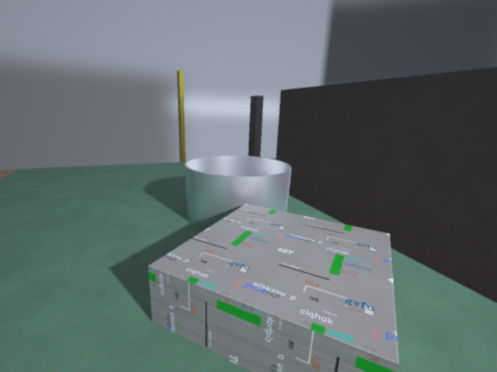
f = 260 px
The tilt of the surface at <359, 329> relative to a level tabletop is 0°.
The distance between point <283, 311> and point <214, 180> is 293 mm.
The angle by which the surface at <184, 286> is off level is 90°.
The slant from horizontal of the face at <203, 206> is 88°.
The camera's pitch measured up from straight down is 74°.
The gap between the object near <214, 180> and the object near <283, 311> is 16 mm.
